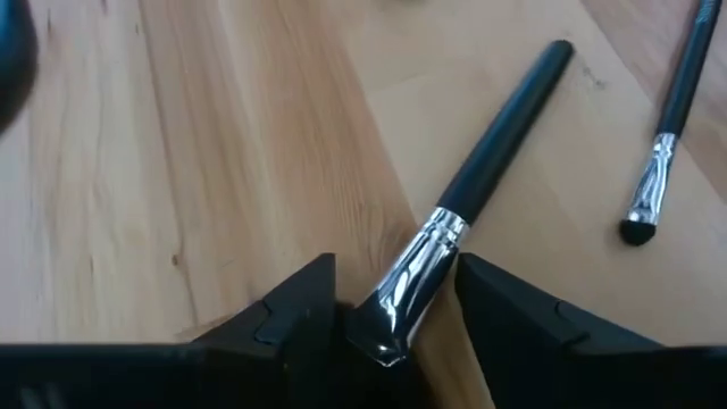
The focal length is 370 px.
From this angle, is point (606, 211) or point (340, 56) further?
point (340, 56)

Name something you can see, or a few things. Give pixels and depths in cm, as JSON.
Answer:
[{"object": "fluffy-headed brush", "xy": [456, 227], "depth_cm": 9.9}]

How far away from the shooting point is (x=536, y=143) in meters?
0.108

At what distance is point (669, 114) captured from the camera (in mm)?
104

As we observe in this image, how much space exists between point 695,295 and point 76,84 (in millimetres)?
203

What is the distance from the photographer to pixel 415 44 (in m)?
0.120

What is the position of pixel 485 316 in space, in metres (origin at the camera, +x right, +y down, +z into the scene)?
(0.029, 0.026, 0.087)

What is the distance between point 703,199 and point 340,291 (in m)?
0.102

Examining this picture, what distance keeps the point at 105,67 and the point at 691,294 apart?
19.5 cm

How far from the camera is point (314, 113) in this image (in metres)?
0.117

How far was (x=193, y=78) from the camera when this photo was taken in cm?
12.6

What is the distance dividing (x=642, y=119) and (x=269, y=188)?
112mm

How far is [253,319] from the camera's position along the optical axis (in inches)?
2.61

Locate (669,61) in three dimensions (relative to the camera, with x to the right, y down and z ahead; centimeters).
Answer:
(9.2, -4.4, 11.0)

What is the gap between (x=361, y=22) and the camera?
0.125m

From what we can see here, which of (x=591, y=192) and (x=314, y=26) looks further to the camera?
(x=314, y=26)

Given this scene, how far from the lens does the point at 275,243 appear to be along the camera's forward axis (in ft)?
0.353
